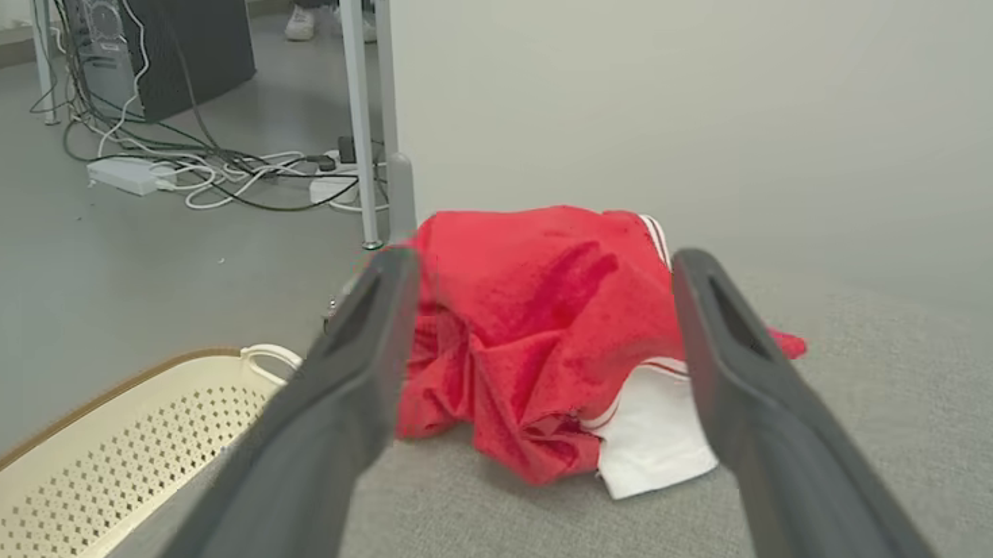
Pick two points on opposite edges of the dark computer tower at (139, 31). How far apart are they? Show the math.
Actual size ≈ 48.1 cm
Edges: (74, 42), (246, 15)
Size in pixels = √((246 − 74)² + (42 − 15)²) = 174 px
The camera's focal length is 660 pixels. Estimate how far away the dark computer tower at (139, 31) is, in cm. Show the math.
Distance = focal length × actual size / size in pixels = 660 × 48.1 / 174 = 182.4 cm
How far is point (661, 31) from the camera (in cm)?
77.0
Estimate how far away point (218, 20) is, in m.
1.969
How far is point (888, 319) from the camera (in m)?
0.456
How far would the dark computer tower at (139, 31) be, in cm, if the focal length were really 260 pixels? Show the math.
Distance = focal length × actual size / size in pixels = 260 × 48.1 / 174 = 71.9 cm
